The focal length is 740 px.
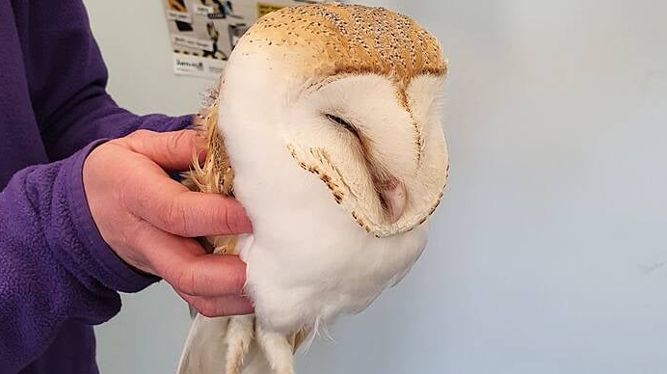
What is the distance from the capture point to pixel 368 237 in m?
0.45

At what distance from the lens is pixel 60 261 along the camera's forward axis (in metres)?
0.56

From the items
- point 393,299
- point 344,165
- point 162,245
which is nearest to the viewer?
point 344,165

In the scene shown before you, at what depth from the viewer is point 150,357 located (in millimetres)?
1237

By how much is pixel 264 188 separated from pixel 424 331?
0.69m

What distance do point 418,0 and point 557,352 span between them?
1.65ft

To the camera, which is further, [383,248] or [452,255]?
[452,255]

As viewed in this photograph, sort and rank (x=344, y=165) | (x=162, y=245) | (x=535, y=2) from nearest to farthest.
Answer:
(x=344, y=165), (x=162, y=245), (x=535, y=2)

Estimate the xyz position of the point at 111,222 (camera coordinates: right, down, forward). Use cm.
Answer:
(-16, 2, 52)

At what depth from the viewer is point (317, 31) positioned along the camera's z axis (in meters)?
0.42

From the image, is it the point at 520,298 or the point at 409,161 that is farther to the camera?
the point at 520,298

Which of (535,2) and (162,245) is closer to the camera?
(162,245)

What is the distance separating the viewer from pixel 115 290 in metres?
0.59

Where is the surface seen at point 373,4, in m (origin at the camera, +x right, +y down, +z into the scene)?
(0.05, -0.24, 0.98)

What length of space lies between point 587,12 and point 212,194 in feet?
1.92

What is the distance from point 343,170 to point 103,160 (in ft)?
0.66

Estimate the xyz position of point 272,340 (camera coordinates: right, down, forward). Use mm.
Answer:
(-42, 106, 508)

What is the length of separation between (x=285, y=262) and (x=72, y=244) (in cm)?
18

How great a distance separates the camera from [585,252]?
943 mm

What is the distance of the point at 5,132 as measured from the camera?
696 millimetres

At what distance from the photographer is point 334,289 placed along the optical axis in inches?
18.2

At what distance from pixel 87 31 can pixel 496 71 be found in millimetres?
490

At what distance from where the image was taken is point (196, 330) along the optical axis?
58 centimetres
